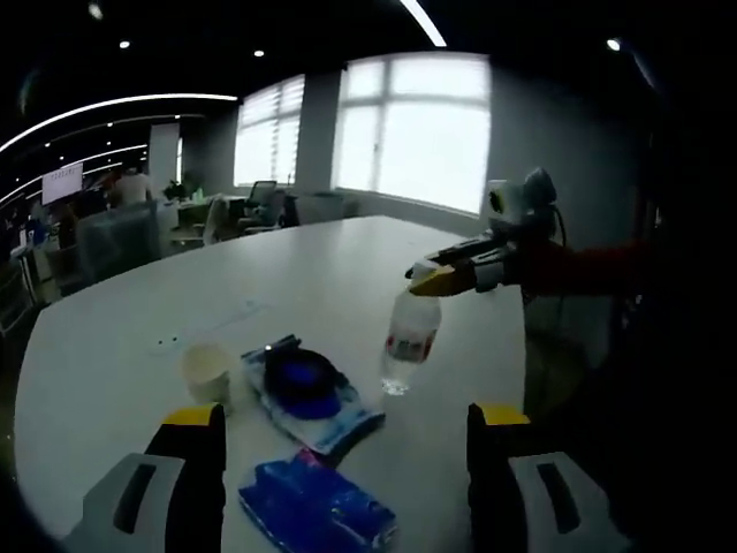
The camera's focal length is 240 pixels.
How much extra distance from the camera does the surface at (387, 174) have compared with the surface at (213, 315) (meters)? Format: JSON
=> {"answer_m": 1.89}
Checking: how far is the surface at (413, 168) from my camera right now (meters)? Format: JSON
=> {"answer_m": 2.18}
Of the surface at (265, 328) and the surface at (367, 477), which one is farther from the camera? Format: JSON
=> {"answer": "surface at (265, 328)"}
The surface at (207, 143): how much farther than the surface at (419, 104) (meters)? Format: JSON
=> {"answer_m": 2.03}
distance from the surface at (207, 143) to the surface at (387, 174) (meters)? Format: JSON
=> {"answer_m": 4.39}
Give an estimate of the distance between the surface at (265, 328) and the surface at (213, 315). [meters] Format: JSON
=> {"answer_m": 0.14}
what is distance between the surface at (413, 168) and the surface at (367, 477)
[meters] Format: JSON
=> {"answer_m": 2.49}
